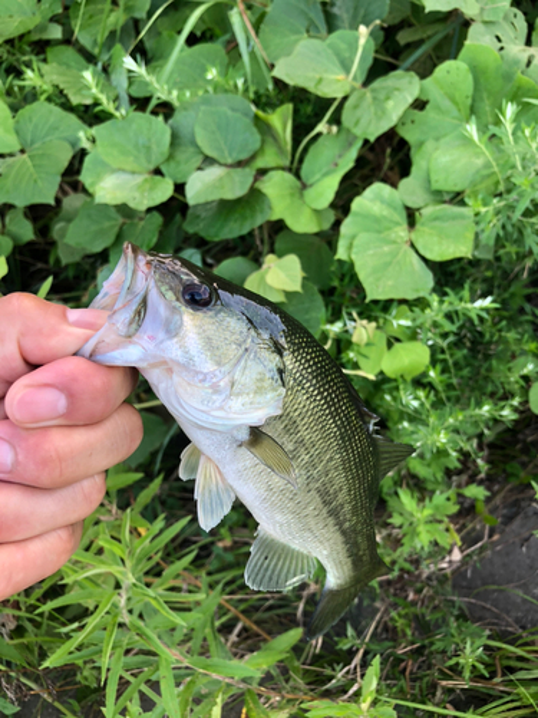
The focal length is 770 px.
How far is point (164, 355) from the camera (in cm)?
38.4
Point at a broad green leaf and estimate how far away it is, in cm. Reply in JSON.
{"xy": [383, 246], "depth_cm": 55.8}
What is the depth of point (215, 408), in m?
0.398
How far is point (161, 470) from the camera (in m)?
0.713
